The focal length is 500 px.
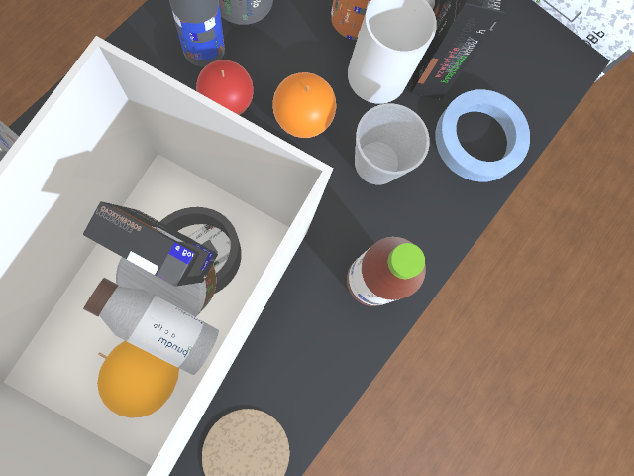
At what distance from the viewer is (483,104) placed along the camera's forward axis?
24.38 inches

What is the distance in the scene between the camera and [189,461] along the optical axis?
1.707ft

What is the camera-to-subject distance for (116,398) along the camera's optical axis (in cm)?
45.7

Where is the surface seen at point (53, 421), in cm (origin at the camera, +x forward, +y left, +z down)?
(48.4, 25.4, 17.7)

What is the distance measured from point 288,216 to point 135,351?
20.2cm

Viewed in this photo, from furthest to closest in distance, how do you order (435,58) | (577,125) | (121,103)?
(577,125) > (435,58) > (121,103)

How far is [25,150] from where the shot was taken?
0.35m

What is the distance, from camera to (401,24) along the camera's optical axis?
0.58 m

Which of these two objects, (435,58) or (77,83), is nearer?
(77,83)

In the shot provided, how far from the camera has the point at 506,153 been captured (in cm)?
62.4

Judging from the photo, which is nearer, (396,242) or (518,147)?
(396,242)

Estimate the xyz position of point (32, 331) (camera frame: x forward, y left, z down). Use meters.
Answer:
(0.515, 0.292, 0.096)

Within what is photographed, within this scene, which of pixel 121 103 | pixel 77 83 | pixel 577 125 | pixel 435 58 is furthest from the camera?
pixel 577 125

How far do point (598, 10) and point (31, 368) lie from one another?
0.78 metres

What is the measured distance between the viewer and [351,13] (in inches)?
23.14

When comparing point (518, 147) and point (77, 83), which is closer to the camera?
point (77, 83)

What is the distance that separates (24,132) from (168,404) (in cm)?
30.8

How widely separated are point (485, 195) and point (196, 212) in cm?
34.7

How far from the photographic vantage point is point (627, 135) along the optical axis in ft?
5.08

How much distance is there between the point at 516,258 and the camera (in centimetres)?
142.6

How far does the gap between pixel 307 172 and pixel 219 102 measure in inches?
8.59

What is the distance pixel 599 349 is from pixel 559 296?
0.18 meters

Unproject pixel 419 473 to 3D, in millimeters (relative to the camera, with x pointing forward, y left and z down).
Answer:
(1280, -261, 600)
